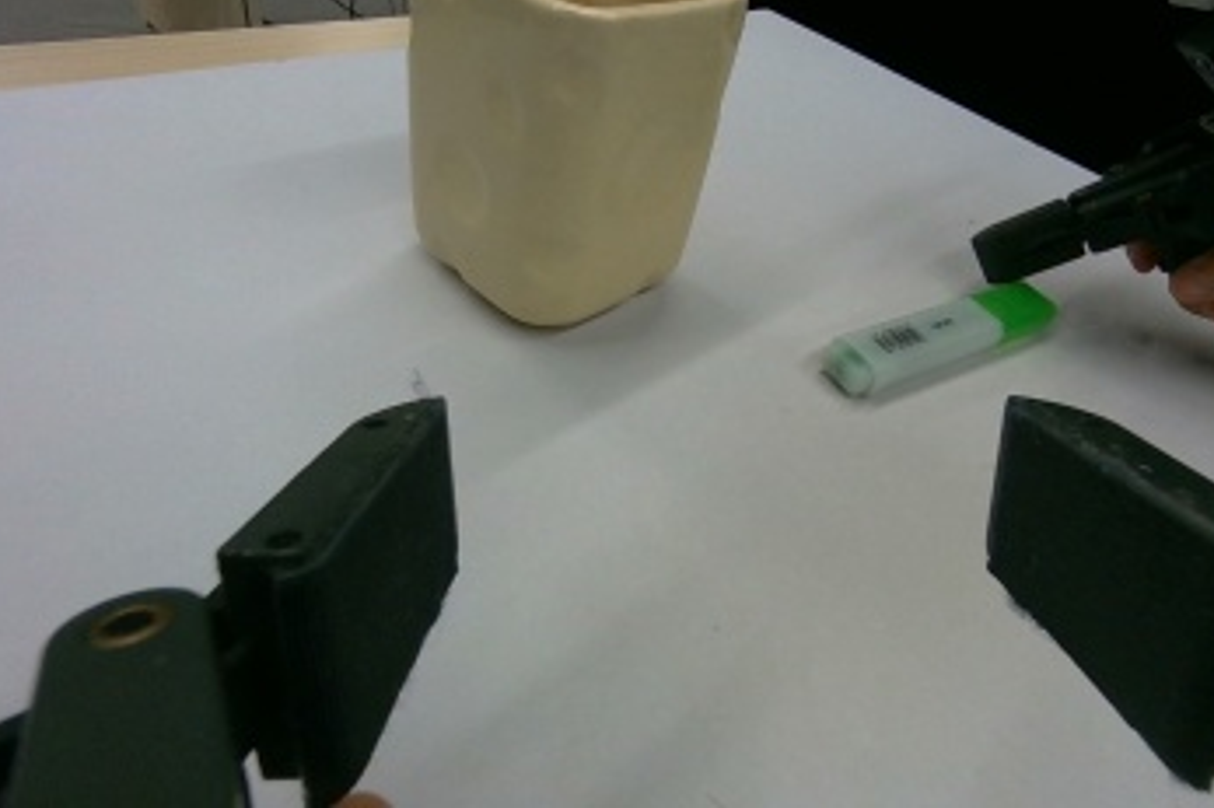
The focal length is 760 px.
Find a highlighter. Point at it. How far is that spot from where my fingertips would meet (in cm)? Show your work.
Where the fingertips would meet: at (729, 439), depth ~ 11.4 cm
Highlighter: at (939, 337), depth ~ 29.5 cm
Forward = object depth - fingertip depth = 29.5 - 11.4 = 18.1 cm
Right of the fingertips ~ 9.7 cm
Down from the fingertips ~ -2.8 cm
Straight-line distance = sqrt(forward**2 + right**2 + down**2) = sqrt(18.1**2 + 9.7**2 + (-2.8)**2) = 20.7 cm
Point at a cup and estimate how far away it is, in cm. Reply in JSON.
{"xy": [565, 134], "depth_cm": 21.2}
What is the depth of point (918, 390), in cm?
29.2
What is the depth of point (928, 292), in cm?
34.7
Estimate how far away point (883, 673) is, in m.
0.200
